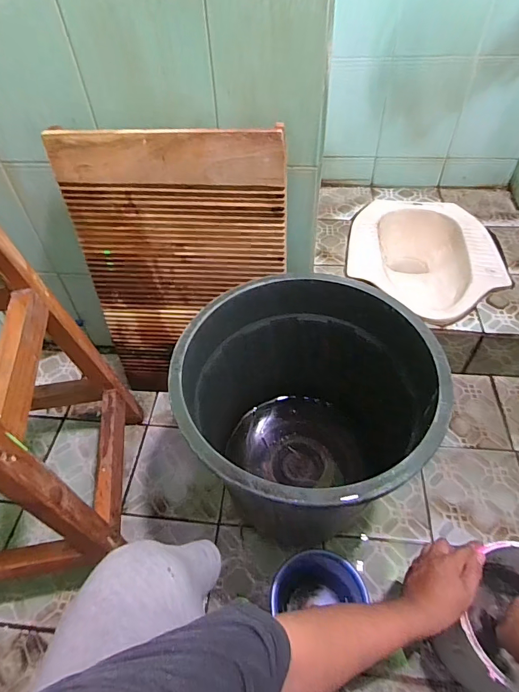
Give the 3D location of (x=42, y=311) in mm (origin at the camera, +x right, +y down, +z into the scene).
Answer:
(-313, -50, 597)

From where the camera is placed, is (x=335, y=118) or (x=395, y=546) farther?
(x=335, y=118)

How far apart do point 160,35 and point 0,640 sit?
101.0 cm

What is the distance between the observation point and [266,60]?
582 millimetres

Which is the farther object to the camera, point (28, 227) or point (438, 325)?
point (438, 325)

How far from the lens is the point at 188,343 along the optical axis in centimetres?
61.4

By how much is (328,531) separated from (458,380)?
490mm

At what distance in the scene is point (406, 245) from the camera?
1.223 metres

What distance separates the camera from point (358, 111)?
1168 mm

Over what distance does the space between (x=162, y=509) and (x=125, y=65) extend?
784mm

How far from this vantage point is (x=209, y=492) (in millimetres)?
863

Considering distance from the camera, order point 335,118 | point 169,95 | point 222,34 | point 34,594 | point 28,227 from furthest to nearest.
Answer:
point 335,118, point 28,227, point 34,594, point 169,95, point 222,34

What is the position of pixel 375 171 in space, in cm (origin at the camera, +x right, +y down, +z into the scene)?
(35.6, -53.6, 127.2)

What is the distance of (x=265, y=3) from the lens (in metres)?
0.533

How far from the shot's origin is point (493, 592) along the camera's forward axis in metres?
0.729

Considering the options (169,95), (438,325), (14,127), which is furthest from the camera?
(438,325)

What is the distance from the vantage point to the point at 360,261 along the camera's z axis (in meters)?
1.056

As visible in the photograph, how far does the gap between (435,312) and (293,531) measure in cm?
58.9

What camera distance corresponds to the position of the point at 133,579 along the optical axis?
1.329 ft

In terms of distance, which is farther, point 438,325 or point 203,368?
point 438,325

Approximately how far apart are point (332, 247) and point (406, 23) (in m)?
0.563

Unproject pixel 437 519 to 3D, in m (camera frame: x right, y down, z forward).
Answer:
(0.350, 0.340, 0.812)

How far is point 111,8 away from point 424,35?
837mm
